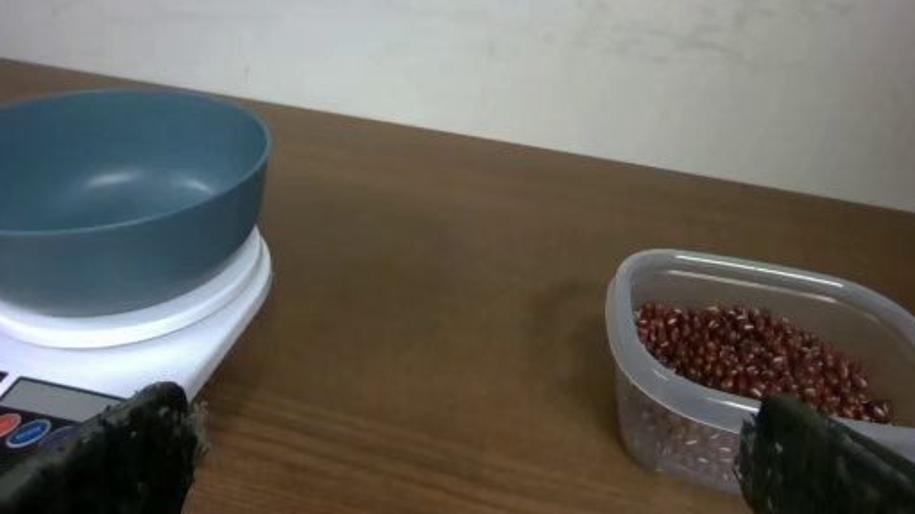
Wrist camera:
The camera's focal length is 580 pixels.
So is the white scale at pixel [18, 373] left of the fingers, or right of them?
Left.
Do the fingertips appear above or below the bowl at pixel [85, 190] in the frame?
Below.
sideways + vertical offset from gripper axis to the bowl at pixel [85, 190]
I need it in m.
0.250 meters to the left / 0.072 meters down.
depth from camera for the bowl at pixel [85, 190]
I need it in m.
0.366 meters.
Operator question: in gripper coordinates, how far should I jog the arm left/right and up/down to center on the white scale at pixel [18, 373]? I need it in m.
0.217 meters to the left / 0.114 meters down.
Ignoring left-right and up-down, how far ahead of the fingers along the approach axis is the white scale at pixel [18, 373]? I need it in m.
0.141 meters.
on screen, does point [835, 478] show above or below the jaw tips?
Below.
